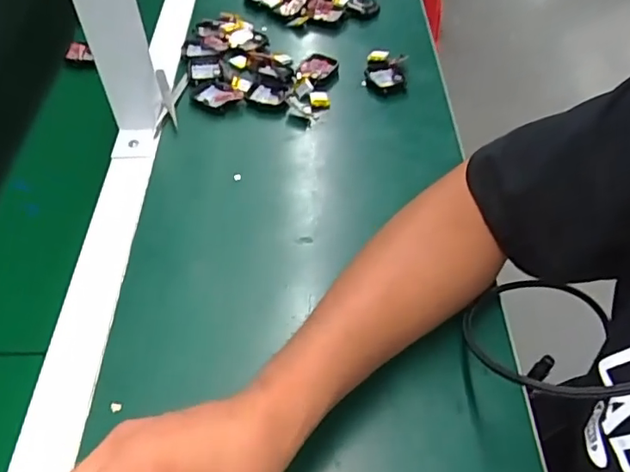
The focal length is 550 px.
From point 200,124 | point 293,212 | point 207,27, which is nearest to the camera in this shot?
point 293,212

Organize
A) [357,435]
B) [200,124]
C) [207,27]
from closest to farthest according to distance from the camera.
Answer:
[357,435] < [200,124] < [207,27]

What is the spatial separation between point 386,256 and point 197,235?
0.595ft

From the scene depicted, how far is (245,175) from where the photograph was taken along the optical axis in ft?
1.68

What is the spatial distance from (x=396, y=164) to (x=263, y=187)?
0.414 ft

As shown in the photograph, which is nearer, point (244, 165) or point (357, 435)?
point (357, 435)

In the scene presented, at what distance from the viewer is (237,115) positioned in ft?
1.84

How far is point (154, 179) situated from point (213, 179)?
0.05m

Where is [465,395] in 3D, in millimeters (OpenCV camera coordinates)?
(103, 110, 380)

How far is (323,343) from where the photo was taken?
0.33 m

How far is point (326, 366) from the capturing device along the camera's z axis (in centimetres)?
31.8

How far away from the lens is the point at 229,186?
0.51 metres

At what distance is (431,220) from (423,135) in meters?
0.18

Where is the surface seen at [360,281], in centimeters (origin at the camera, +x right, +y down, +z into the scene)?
(2.9, 2.9, 36.0)

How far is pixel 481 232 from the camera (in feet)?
1.24

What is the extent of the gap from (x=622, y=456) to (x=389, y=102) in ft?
1.29

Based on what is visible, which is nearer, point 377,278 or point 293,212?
point 377,278

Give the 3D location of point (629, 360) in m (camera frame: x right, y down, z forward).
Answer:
(0.169, 0.067, 0.298)

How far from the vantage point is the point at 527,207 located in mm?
350

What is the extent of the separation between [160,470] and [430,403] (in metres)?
0.19

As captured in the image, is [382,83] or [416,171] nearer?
[416,171]

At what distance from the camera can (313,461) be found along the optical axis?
0.34 meters

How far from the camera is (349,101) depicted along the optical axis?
0.58 meters
